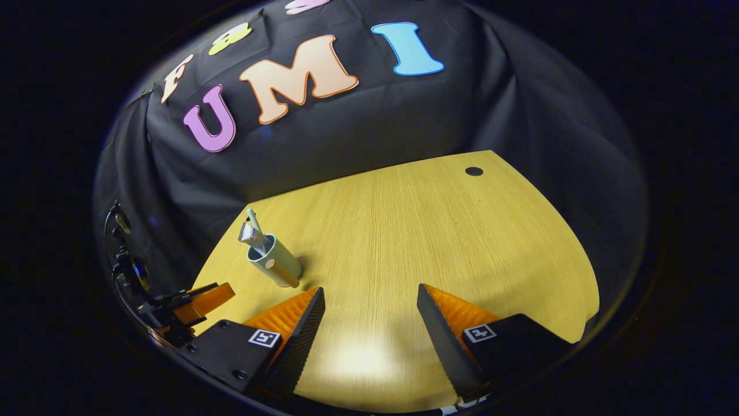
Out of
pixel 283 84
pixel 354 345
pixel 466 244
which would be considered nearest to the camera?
pixel 354 345

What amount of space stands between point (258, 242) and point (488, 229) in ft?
1.325

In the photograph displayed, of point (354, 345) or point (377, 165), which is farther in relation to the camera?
point (377, 165)

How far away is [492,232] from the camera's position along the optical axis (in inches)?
11.03

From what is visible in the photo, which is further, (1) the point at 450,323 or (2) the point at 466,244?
(2) the point at 466,244

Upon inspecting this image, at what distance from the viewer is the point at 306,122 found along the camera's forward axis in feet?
1.619

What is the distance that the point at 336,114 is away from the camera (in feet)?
1.575

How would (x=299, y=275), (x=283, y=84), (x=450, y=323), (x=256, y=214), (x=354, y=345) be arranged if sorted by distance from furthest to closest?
(x=256, y=214), (x=283, y=84), (x=299, y=275), (x=354, y=345), (x=450, y=323)

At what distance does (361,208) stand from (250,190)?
53.0 cm

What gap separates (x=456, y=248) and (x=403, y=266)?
97 millimetres

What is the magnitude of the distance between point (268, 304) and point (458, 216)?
435mm

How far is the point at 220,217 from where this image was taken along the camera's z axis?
0.675m

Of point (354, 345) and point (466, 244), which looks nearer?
point (354, 345)

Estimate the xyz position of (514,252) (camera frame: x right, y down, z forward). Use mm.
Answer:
(238, 75, 232)

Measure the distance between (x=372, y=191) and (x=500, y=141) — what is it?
504 mm

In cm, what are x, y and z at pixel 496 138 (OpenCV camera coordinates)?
(43.7, -29.4, 48.4)

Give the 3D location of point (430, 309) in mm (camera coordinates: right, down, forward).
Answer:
(42, 77, 108)

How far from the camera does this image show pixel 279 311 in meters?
0.098

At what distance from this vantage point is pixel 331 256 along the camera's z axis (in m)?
0.358

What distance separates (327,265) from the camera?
1.126 feet

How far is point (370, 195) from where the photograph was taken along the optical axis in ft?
1.605

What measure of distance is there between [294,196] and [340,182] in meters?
0.185

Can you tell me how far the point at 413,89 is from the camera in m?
0.412
